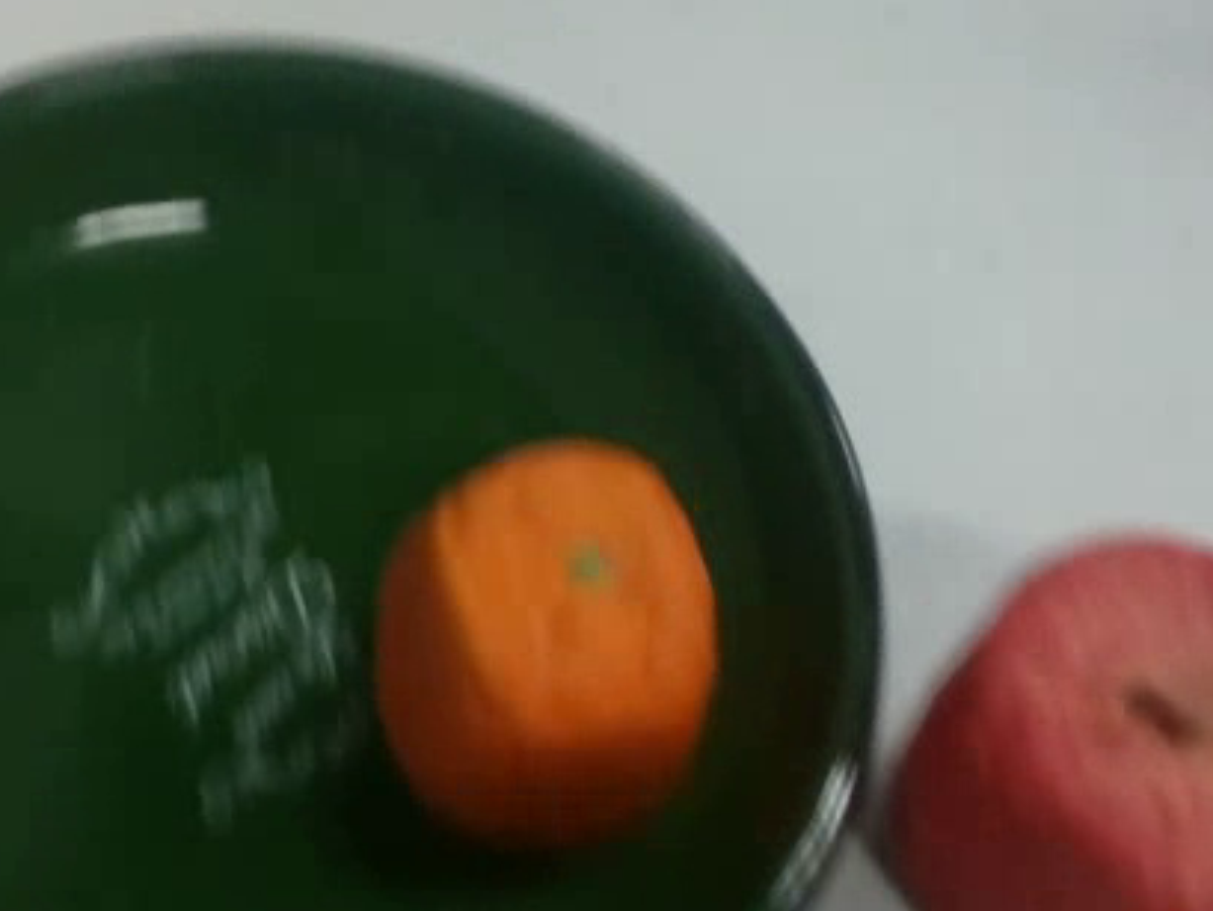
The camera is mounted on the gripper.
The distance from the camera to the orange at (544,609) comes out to 28.8 cm.
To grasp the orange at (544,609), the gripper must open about 5.7 cm.
